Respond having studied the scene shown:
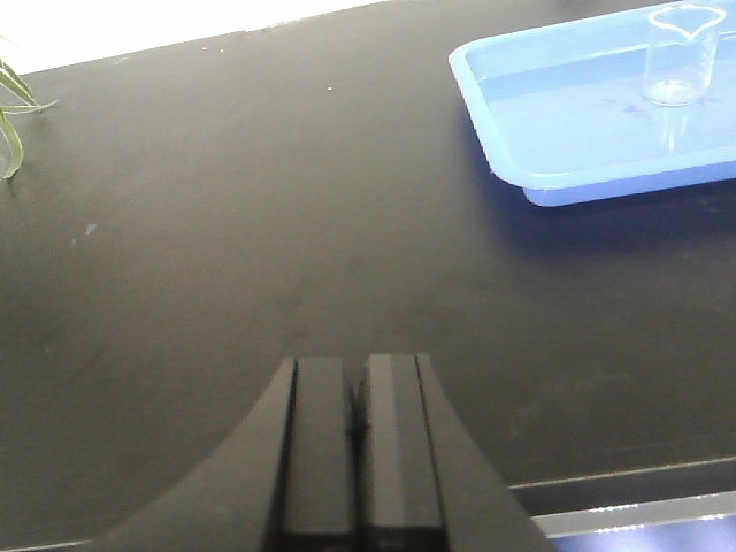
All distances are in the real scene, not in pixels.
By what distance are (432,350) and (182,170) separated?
0.315 meters

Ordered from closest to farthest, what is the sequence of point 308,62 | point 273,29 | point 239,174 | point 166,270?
point 166,270, point 239,174, point 308,62, point 273,29

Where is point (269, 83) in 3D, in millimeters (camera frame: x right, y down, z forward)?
(-96, -189, 634)

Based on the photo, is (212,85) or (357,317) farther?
(212,85)

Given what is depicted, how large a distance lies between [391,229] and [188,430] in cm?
17.5

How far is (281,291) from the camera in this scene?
347 mm

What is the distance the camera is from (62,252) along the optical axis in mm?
434

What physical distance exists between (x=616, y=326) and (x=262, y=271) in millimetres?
208

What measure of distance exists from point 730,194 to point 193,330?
32.6 centimetres

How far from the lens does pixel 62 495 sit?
26.4 cm

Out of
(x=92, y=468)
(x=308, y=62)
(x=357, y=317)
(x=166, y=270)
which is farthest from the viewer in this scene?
(x=308, y=62)

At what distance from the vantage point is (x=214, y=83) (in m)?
0.669

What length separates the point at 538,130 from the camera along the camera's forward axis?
432 mm

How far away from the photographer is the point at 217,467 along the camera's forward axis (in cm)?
7.7

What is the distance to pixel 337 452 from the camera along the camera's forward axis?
0.282ft

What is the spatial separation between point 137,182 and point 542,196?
0.346 meters

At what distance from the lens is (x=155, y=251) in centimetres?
41.0

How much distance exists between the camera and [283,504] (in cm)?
7.5

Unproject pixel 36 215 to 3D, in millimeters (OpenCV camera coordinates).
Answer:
(-275, -31, 490)

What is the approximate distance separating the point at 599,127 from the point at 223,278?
0.293m

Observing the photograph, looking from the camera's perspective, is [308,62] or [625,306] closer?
[625,306]

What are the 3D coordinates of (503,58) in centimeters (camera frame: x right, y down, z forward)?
(13.4, -17.6, 51.5)
